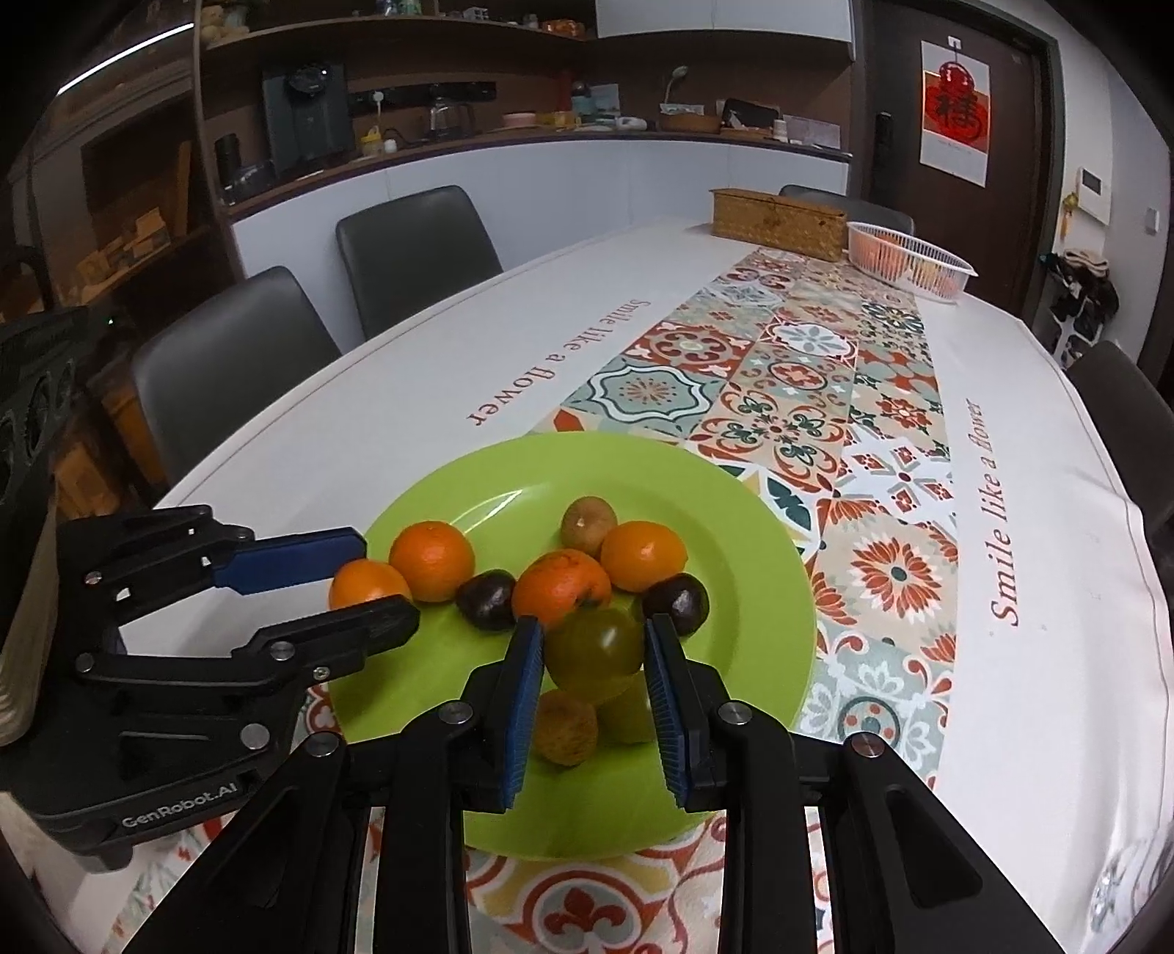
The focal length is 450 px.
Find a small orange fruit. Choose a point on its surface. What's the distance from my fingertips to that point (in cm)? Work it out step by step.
Where the fingertips would meet: pixel (597, 630), depth: about 12.9 cm
Small orange fruit: pixel (564, 581), depth: about 16.5 cm
Ahead = object depth - fingertip depth = 16.5 - 12.9 = 3.6 cm
Right of the fingertips: about -1.2 cm
Down from the fingertips: about -0.9 cm
Distance = sqrt(ahead^2 + right^2 + down^2) = sqrt(3.6^2 + (-1.2)^2 + (-0.9)^2) = 3.9 cm
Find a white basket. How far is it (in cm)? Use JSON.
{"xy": [915, 266], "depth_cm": 50.8}
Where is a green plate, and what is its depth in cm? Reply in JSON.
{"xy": [507, 494], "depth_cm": 24.0}
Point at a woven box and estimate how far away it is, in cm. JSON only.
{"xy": [748, 216], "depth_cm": 67.3}
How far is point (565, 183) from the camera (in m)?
1.215
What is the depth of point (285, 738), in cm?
7.4
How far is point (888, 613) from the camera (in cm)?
18.5
